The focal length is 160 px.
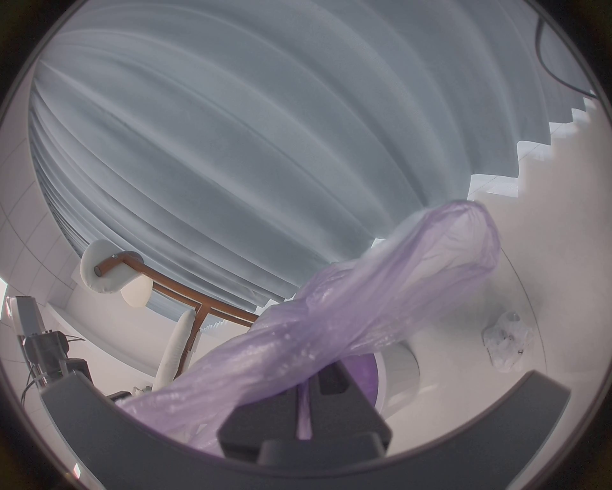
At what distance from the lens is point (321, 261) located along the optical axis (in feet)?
2.123

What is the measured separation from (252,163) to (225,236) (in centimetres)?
24.2

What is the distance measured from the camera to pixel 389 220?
35.5 cm

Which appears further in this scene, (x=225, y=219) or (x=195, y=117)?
(x=225, y=219)

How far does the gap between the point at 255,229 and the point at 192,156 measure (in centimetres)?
28.5

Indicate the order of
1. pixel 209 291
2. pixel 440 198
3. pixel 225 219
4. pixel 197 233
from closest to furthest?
pixel 440 198
pixel 225 219
pixel 197 233
pixel 209 291

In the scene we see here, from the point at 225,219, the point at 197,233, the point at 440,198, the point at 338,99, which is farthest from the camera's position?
the point at 197,233

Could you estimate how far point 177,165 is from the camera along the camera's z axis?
0.388m

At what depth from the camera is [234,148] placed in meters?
0.328

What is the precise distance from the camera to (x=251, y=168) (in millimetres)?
351

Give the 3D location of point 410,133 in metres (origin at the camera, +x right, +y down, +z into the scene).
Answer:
(0.200, -0.213, 0.237)

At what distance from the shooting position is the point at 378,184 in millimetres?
313

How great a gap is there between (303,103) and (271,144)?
0.468 feet

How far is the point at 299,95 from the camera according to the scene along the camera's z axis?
0.221 metres

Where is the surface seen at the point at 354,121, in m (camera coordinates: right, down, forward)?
(0.099, -0.248, 0.271)

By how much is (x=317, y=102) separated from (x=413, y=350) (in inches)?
21.33

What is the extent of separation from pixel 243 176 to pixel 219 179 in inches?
2.15

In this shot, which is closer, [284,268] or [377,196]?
[377,196]

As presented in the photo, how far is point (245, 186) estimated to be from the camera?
0.352 m

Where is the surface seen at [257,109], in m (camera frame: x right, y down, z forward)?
(-0.089, -0.255, 0.246)

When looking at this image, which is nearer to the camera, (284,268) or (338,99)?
(338,99)

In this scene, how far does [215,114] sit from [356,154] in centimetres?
33.3

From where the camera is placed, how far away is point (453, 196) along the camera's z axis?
0.937 ft
